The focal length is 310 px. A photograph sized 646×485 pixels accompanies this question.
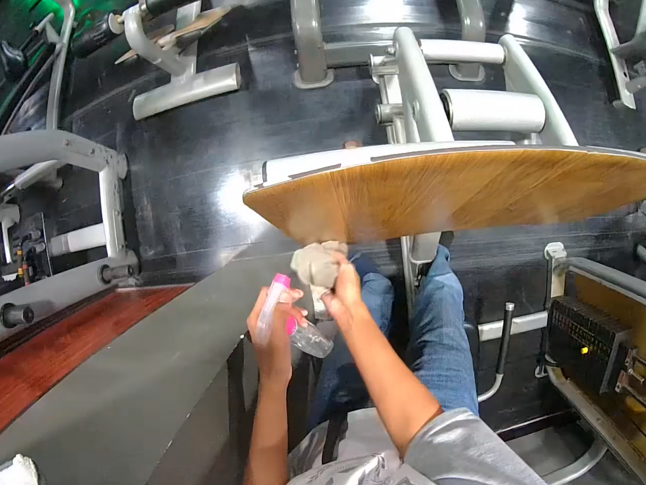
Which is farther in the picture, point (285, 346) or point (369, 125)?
point (369, 125)

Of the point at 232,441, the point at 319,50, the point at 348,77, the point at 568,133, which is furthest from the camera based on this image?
the point at 348,77

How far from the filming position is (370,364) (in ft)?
1.29

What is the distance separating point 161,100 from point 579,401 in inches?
84.68

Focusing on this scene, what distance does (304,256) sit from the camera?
49.1 cm

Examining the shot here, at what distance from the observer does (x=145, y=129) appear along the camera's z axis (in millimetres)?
1137

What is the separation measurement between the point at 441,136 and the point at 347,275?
0.26 meters

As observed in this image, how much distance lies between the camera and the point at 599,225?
39.87 inches

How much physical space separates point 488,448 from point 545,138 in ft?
1.33

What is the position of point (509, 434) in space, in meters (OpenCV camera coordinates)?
(0.918, 0.949, 1.132)

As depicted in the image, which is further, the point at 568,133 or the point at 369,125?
the point at 369,125

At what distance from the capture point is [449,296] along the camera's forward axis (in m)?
0.70

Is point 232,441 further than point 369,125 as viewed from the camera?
No

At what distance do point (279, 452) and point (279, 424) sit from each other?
0.04 metres

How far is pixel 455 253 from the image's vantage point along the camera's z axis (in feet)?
3.75

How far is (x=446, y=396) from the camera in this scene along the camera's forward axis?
44.9 centimetres

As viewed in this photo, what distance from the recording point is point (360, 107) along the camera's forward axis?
1.12m

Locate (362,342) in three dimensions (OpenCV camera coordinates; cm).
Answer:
(5.5, 14.0, 42.2)

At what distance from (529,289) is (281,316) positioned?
121.0 cm

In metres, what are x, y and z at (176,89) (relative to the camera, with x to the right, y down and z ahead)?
(-0.596, -0.620, 1.049)

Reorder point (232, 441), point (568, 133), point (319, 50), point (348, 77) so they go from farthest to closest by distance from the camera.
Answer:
point (348, 77), point (319, 50), point (232, 441), point (568, 133)

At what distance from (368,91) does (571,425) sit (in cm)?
167.2

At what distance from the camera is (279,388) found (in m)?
0.35
